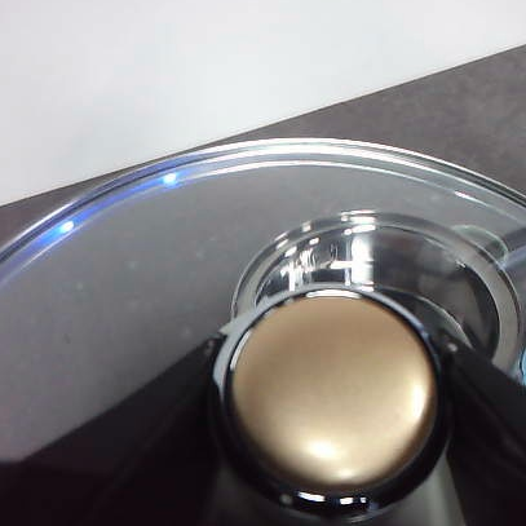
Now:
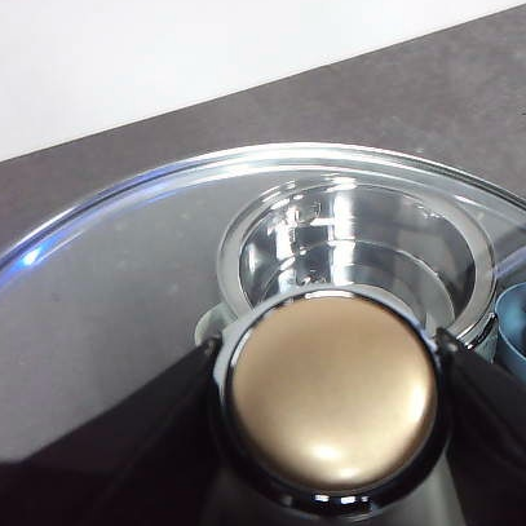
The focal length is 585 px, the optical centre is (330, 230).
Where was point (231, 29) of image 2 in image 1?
[248, 68]
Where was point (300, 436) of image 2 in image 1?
moved
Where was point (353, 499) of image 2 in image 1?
moved
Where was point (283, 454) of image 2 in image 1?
moved
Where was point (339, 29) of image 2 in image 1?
[355, 66]
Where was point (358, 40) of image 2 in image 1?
[375, 77]
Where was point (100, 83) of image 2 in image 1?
[116, 123]
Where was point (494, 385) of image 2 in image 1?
on the gripper
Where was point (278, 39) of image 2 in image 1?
[294, 77]
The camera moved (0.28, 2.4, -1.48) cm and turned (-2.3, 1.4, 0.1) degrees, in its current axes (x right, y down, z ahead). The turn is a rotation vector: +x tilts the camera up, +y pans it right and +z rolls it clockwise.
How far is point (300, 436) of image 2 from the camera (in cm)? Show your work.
Match in image 1: it moved, so can't triangulate
Depth by eye ≈ 9.7 cm
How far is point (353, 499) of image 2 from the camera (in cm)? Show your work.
Match in image 1: it moved, so can't triangulate
Depth by eye ≈ 9.2 cm
